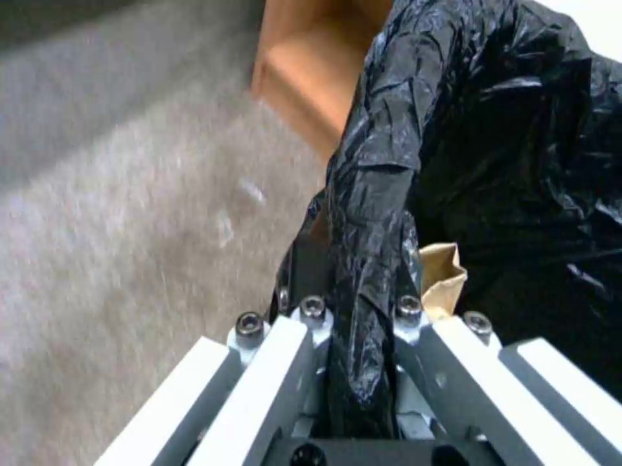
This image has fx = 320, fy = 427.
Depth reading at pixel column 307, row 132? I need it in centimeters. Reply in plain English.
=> About 54.5 cm.
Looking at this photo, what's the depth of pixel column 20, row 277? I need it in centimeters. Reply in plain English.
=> Depth: 32.9 cm.
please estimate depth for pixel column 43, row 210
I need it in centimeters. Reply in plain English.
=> Roughly 36.3 cm.
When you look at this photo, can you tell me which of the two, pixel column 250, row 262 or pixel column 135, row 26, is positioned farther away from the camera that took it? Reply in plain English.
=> It would be pixel column 135, row 26.
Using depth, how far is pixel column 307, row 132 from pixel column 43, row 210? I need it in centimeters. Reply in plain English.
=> They're about 37.3 cm apart.
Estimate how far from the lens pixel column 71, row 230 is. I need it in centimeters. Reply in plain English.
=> Maybe 36.5 cm.
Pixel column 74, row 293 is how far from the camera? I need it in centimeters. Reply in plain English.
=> 34.0 cm, roughly.
